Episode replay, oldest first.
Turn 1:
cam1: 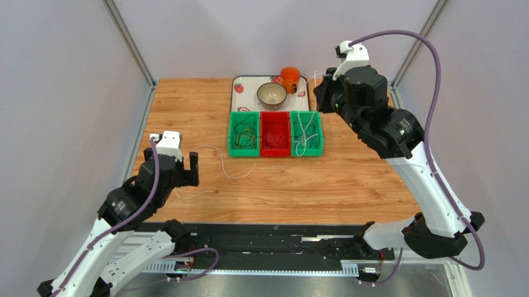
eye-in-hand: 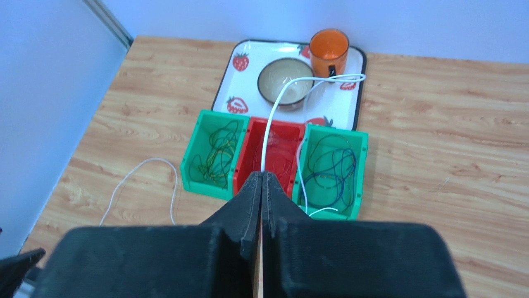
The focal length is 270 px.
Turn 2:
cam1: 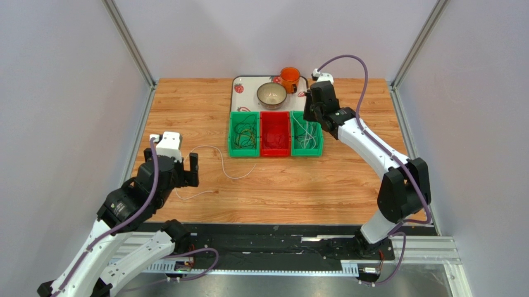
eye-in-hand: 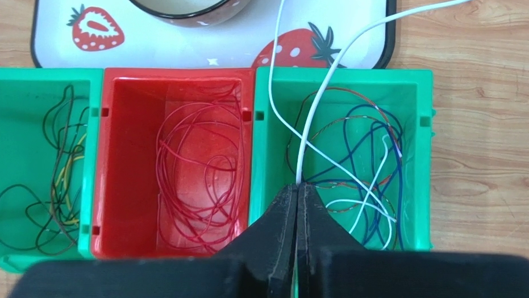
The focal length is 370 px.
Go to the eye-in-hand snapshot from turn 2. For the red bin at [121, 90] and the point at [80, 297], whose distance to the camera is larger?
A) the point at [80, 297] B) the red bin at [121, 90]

B) the red bin at [121, 90]

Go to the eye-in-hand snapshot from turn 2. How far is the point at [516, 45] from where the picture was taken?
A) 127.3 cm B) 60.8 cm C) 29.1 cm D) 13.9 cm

C) 29.1 cm

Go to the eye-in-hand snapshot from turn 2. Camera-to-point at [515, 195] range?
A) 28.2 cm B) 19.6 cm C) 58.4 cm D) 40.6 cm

A) 28.2 cm

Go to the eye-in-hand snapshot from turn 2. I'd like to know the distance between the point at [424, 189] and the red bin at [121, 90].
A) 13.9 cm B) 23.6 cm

B) 23.6 cm

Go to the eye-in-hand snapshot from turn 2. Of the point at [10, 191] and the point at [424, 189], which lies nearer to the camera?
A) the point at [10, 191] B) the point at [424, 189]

B) the point at [424, 189]

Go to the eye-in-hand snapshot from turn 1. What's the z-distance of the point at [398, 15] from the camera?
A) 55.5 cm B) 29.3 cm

A) 55.5 cm

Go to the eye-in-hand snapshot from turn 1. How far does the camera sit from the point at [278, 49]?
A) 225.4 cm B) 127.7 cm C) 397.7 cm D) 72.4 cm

D) 72.4 cm

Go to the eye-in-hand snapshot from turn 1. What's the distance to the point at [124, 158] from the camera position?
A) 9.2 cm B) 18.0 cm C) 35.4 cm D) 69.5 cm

D) 69.5 cm

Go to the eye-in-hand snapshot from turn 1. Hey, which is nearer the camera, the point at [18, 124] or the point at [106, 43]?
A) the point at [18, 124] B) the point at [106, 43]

A) the point at [18, 124]

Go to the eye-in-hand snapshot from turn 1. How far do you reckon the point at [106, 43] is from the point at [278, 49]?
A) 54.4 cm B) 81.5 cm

A) 54.4 cm

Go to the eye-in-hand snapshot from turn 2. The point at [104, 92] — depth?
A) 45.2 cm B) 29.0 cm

B) 29.0 cm

